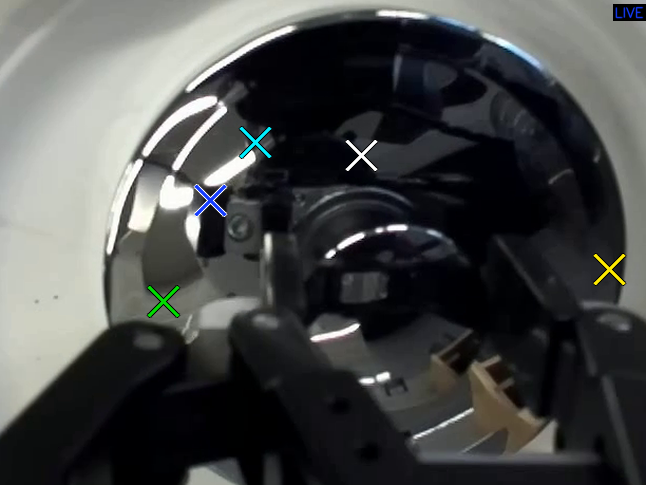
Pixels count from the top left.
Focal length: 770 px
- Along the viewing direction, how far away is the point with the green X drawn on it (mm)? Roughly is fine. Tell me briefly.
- Estimated at 193 millimeters.
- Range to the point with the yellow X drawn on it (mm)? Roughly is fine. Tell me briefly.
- It's about 200 millimeters away.
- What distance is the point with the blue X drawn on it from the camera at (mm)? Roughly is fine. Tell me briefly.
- I'd say 185 millimeters.
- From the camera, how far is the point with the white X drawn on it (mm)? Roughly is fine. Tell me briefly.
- 182 millimeters.
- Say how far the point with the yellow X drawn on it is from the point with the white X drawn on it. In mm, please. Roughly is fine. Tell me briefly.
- Just about 70 millimeters.
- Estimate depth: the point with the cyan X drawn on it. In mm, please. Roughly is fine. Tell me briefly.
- About 181 millimeters.
